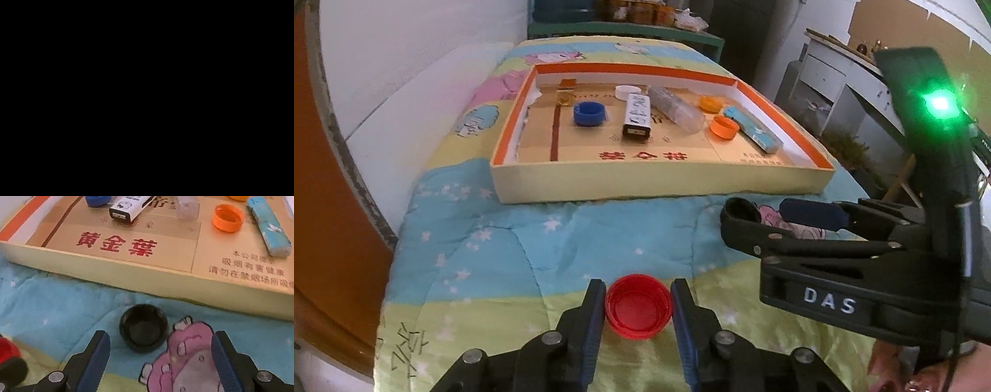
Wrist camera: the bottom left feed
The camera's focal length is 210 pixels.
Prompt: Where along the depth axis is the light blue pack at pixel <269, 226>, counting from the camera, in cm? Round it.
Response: about 18 centimeters

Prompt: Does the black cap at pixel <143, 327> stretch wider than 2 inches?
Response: no

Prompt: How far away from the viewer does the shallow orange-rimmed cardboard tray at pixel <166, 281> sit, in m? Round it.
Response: about 0.13 meters

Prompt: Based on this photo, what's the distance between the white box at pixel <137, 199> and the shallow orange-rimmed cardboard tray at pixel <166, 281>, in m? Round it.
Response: about 0.11 meters

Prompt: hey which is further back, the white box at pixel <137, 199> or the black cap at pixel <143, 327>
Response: the white box

